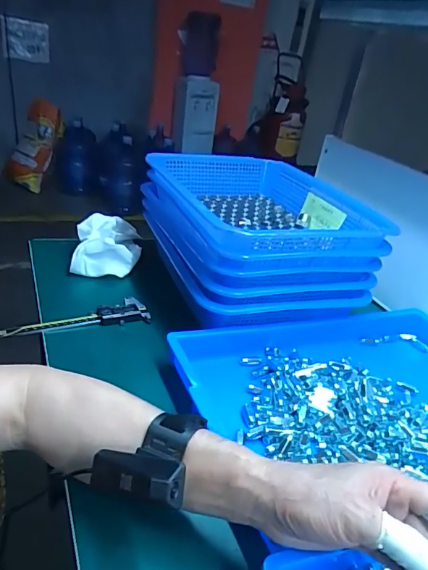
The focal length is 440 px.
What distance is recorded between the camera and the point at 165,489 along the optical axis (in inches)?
11.01

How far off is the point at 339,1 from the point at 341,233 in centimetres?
40.3

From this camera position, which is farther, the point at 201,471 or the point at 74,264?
the point at 74,264

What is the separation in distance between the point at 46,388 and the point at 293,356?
346mm

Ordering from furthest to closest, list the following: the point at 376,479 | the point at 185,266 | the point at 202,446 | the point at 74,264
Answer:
the point at 74,264 > the point at 185,266 > the point at 202,446 > the point at 376,479

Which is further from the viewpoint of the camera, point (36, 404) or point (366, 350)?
point (366, 350)

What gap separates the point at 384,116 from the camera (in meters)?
1.177

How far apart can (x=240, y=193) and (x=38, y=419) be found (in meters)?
0.578

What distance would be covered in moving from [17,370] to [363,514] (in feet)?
0.980

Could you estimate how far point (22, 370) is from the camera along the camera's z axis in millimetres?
382

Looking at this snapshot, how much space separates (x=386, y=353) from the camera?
0.684 metres

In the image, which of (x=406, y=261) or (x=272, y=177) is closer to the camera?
(x=406, y=261)

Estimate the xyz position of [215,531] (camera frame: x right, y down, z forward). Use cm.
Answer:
(0.1, 21.2, 36.1)

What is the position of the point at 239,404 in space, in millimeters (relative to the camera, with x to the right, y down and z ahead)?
(30, 140, 508)

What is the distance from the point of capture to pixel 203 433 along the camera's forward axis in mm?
339

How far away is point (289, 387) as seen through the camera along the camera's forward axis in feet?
1.739

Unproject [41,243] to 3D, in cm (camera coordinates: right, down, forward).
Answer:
(-31.6, -7.5, 80.6)

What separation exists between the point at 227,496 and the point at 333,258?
0.360 m

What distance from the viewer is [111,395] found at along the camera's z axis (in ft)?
1.213

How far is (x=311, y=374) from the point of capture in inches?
21.54

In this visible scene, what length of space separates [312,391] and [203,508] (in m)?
0.242

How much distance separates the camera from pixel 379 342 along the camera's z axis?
67.8 cm

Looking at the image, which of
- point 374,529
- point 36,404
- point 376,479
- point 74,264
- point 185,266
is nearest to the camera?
point 374,529
